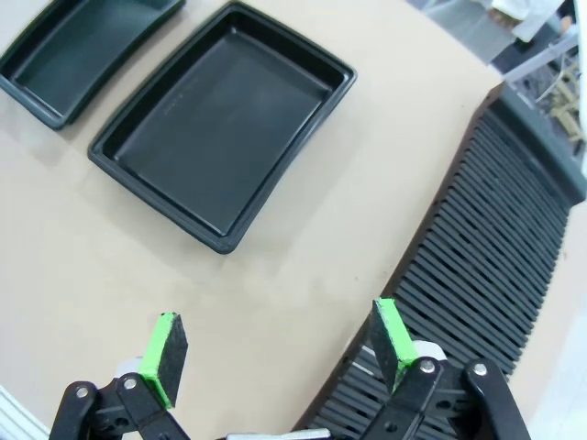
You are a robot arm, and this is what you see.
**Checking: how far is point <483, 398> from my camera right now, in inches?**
Approximately 2.9 inches.

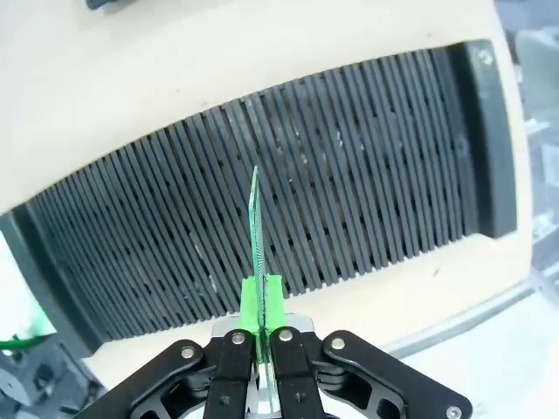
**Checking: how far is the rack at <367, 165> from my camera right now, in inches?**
Approximately 9.8 inches.

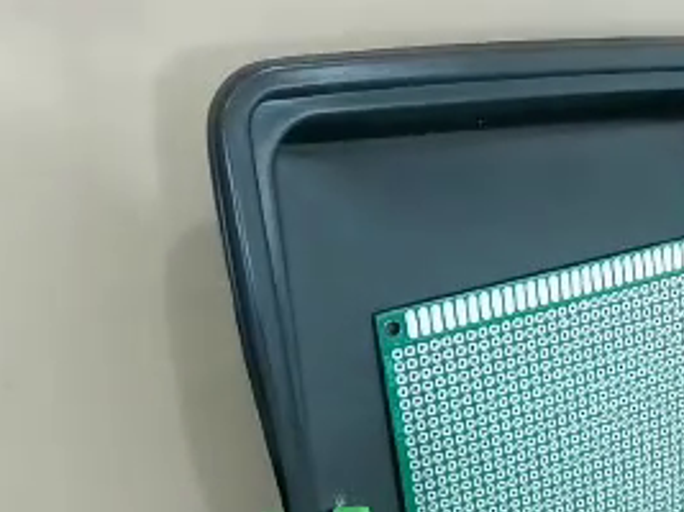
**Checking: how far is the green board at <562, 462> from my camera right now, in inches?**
Approximately 7.2 inches.

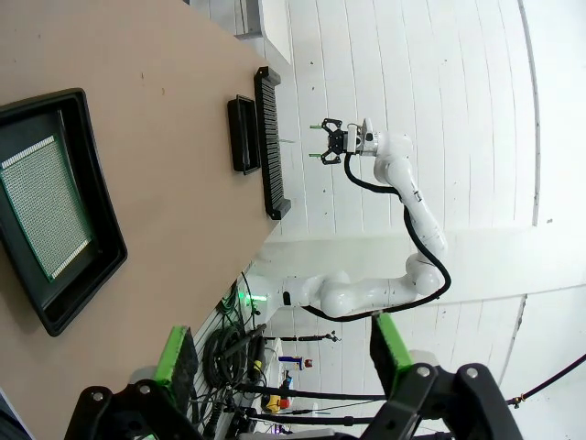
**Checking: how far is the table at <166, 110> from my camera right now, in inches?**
Approximately 18.4 inches.

